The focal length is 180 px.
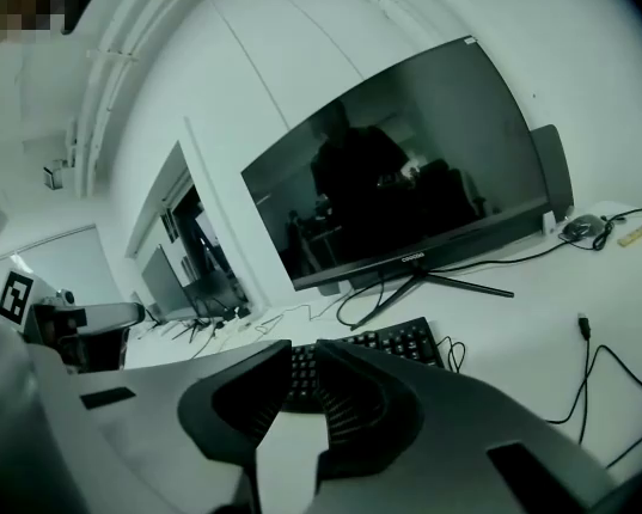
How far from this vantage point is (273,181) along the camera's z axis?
40.8cm

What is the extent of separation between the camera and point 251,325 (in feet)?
2.15

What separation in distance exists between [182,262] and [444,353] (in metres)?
1.81

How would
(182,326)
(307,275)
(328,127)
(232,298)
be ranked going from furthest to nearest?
(182,326)
(232,298)
(307,275)
(328,127)

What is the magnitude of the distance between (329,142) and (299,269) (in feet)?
1.01

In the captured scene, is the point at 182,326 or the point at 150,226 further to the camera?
the point at 150,226

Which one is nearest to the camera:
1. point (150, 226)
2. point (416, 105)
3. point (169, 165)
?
point (416, 105)

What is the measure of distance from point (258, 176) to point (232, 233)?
1.554ft

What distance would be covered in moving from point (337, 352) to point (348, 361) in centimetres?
1.2

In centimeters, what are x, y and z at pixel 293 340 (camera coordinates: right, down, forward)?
(-7.0, 22.2, 45.5)

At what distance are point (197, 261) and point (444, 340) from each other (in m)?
1.71

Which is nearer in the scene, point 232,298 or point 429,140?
point 429,140

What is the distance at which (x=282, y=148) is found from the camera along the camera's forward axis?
371 millimetres

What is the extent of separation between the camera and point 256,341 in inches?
20.20

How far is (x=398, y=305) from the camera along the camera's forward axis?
16.07 inches

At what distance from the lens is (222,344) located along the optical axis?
22.77 inches

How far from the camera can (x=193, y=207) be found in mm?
1206

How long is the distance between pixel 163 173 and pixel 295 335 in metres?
1.34

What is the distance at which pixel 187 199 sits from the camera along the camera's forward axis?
115.8cm

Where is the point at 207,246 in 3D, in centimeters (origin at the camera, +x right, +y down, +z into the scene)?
(-94.7, -8.3, 134.2)

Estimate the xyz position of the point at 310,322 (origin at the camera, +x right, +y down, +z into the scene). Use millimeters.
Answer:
(-30, 191, 514)

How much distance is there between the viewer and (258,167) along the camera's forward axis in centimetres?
41.0

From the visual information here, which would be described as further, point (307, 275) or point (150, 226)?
point (150, 226)
